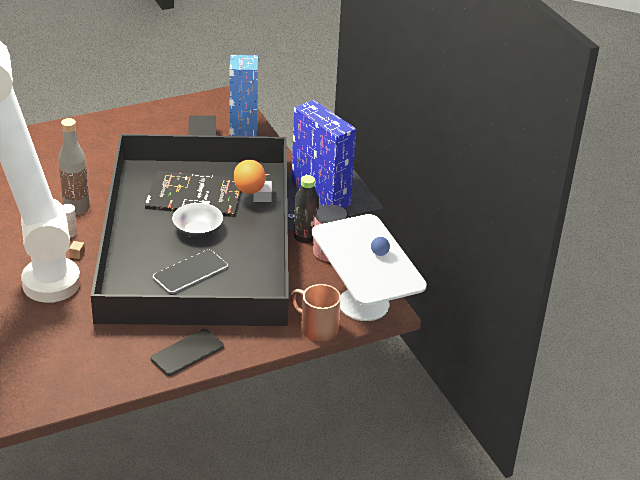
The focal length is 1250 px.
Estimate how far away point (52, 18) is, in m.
4.87
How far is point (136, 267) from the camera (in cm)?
270.9
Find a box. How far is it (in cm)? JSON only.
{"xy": [243, 95], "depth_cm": 302.2}
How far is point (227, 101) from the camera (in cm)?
327.0
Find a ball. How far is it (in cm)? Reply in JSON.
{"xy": [380, 246], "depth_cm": 254.2}
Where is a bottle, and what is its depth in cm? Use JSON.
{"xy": [305, 210], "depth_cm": 275.1}
